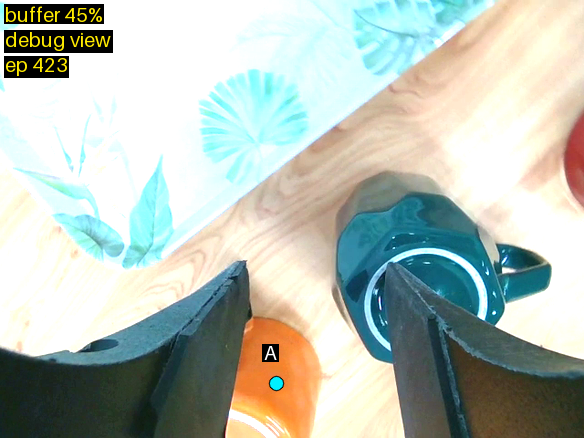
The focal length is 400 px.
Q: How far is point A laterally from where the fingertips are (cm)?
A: left by 2.2 cm
